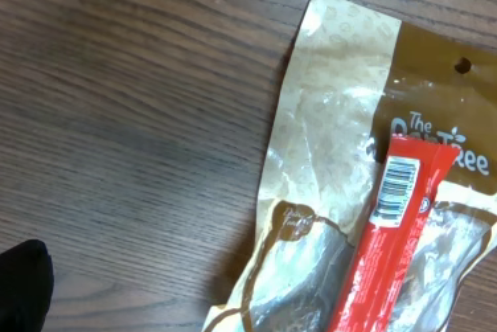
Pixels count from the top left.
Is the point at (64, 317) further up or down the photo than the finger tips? down
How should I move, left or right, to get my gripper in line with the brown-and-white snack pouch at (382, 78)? right
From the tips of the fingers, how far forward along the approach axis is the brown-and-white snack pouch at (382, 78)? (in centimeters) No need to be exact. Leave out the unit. 11
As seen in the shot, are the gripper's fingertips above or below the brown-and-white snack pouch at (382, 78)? below
